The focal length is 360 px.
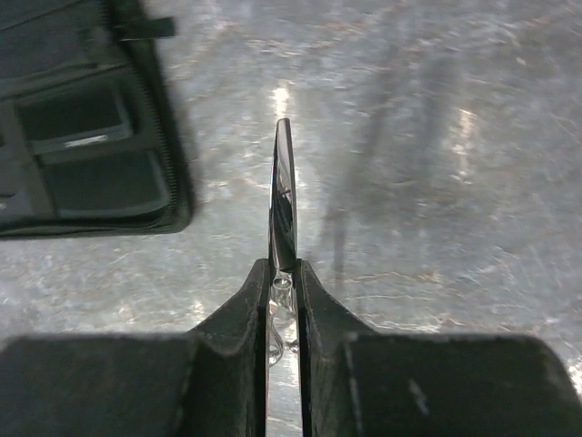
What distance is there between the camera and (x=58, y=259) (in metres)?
0.265

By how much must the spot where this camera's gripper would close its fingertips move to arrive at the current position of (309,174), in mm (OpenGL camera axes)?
(12, 43, -26)

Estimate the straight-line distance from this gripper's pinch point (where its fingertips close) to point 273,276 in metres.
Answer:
0.008

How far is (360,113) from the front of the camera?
0.512 ft

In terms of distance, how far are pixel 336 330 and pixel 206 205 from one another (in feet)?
0.457

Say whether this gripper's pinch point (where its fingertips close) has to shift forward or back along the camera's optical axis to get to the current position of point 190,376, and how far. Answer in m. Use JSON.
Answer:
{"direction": "back", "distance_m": 0.111}

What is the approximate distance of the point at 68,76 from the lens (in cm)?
18.7

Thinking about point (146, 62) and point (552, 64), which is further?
point (146, 62)

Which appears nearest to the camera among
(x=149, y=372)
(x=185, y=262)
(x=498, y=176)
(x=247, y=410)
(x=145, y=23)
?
(x=149, y=372)

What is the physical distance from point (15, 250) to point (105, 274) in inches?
3.53

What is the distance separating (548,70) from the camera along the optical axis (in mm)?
129

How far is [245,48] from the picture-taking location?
161 millimetres

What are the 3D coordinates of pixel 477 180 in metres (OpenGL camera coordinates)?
(0.081, 0.017, -0.152)

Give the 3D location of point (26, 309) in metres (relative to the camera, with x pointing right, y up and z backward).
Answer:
(-0.229, -0.079, -0.307)

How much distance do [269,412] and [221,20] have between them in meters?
0.250

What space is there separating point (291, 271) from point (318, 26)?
102mm

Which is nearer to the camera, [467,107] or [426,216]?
[467,107]

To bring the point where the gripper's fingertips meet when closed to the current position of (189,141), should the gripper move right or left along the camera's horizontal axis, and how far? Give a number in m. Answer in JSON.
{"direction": "left", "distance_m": 0.051}

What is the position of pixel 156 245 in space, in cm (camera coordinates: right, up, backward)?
(-8.5, -1.7, -22.7)

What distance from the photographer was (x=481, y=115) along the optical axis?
142 mm

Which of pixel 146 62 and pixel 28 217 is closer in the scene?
pixel 146 62

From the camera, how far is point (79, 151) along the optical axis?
200 mm

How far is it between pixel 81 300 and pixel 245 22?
0.240m

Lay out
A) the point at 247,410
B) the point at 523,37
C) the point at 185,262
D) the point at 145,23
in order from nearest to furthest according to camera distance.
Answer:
the point at 247,410 < the point at 523,37 < the point at 145,23 < the point at 185,262

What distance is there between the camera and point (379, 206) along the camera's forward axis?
17.0cm

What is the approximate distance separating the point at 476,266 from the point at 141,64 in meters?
0.189

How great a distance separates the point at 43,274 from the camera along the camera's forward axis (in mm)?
279
